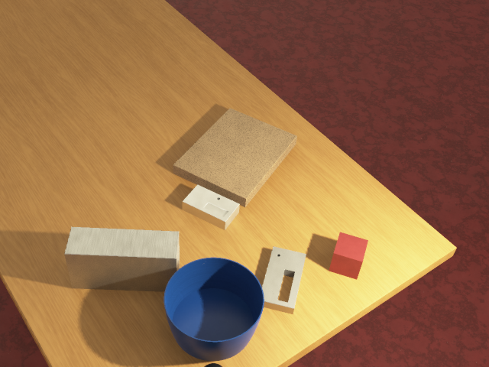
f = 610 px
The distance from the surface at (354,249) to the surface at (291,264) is 11.5 centimeters.
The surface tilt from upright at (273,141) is 90 degrees.
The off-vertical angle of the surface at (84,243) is 90 degrees.
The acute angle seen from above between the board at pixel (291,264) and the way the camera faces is 10 degrees.
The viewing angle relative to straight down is 45 degrees.
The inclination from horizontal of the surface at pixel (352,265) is 90 degrees.
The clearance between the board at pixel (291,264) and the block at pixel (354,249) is 4.6 centimeters.
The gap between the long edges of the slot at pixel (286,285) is 1.8 centimeters.
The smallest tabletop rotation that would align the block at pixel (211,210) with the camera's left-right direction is 29 degrees.
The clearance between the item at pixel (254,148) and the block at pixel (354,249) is 19.3 centimeters.
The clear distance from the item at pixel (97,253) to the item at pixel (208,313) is 0.8 centimeters.
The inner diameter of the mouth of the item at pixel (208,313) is 15.3 centimeters.
